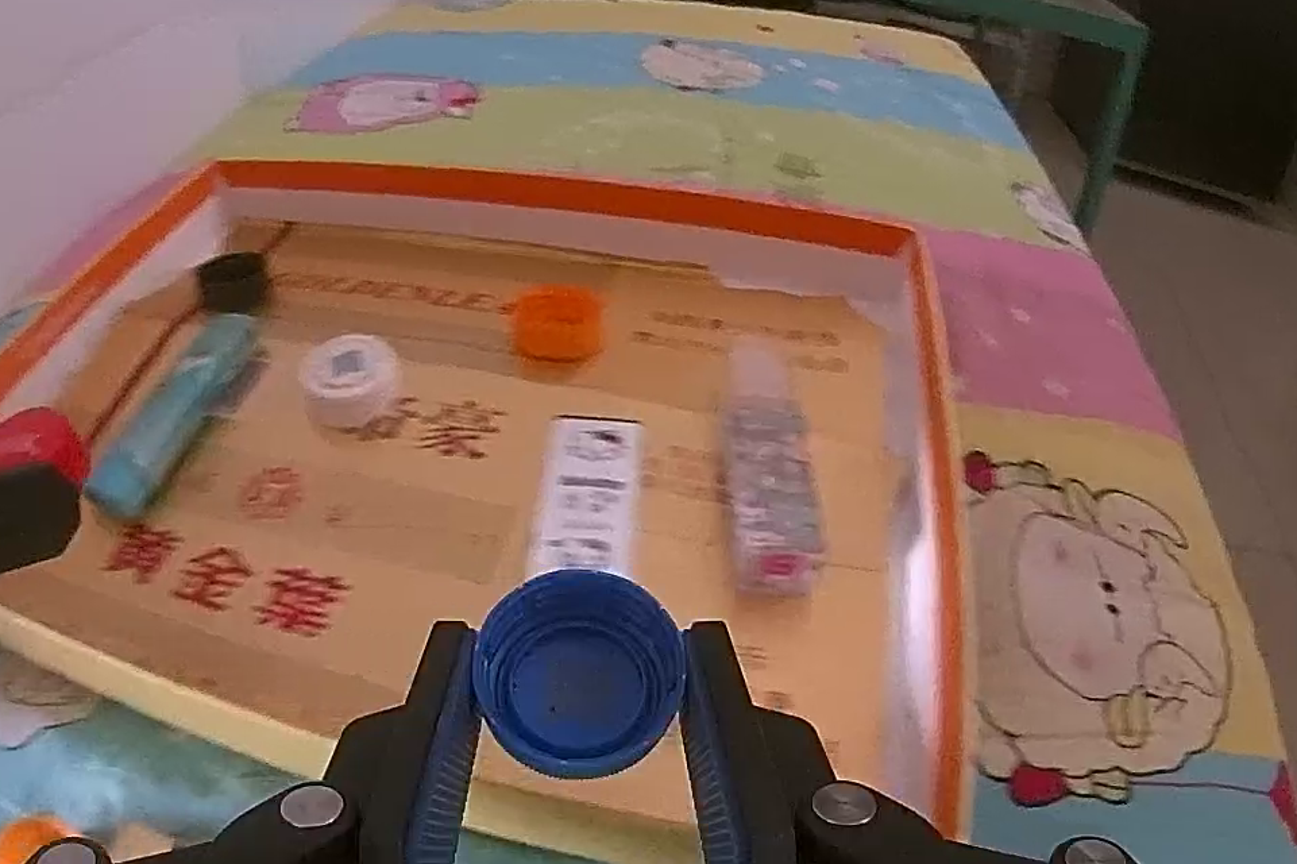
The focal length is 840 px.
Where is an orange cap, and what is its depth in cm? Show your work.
Pixel: (551, 319)
Opposite edges: (512, 324), (601, 324)
Size in pixels = 601 − 512 = 89 px
True size ≈ 2.9 cm
Depth = focal length × true size / size in pixels = 840 × 2.9 / 89 = 27.4 cm
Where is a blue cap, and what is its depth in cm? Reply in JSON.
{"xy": [574, 660], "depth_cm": 11.7}
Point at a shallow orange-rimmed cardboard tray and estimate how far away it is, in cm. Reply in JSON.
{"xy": [266, 605], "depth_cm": 20.3}
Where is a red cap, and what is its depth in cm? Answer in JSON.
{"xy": [34, 435], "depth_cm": 14.5}
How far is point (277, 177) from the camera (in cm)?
33.4
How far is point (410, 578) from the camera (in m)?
0.210
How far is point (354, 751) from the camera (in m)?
0.085
